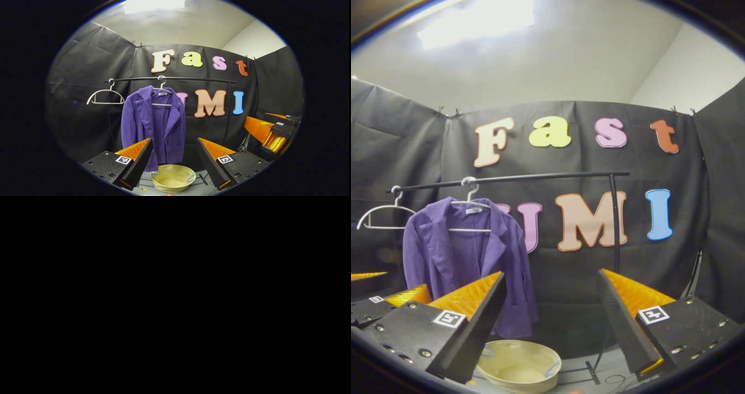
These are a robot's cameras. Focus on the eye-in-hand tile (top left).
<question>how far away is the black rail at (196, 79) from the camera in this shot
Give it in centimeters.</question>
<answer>48.3 cm</answer>
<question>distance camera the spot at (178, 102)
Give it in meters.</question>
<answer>0.499 m</answer>
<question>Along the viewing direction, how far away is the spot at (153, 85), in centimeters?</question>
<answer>84.7 cm</answer>
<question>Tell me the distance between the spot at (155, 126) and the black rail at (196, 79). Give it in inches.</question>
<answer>15.8 in</answer>
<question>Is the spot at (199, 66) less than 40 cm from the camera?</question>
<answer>nope</answer>
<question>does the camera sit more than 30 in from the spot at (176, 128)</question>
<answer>nope</answer>
